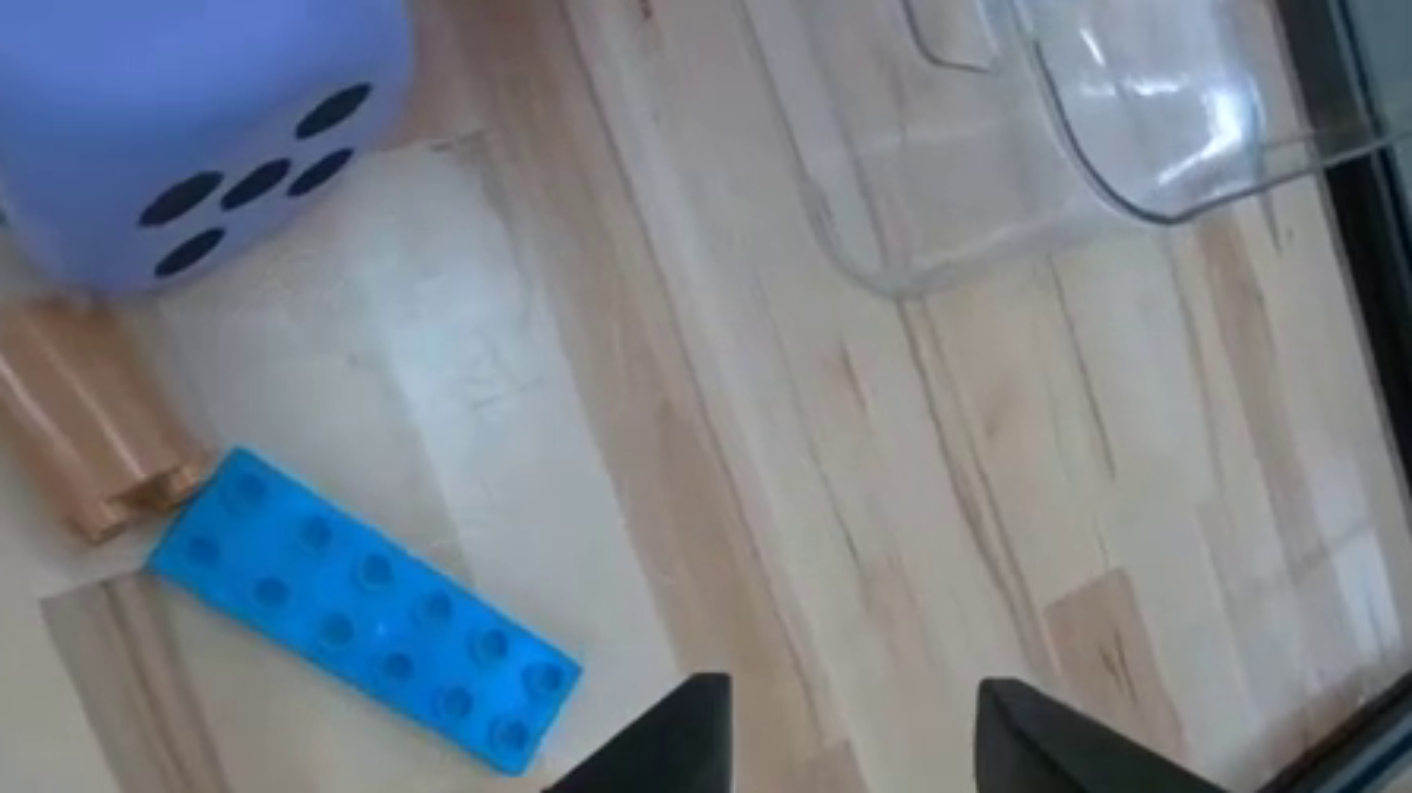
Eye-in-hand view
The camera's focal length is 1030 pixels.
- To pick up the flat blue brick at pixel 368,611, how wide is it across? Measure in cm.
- The flat blue brick at pixel 368,611 is roughly 3.3 centimeters across.
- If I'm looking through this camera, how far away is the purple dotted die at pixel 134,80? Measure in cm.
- The purple dotted die at pixel 134,80 is at a depth of 16.0 centimeters.
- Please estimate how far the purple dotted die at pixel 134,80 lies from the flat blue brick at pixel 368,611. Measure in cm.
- From the purple dotted die at pixel 134,80 to the flat blue brick at pixel 368,611 it is 11.8 centimeters.
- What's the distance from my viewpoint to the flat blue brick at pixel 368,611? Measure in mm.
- From the viewpoint of this photo, the flat blue brick at pixel 368,611 is 238 millimeters away.
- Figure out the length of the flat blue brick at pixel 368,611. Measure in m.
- A ruler laid along the flat blue brick at pixel 368,611 would read about 0.097 meters.
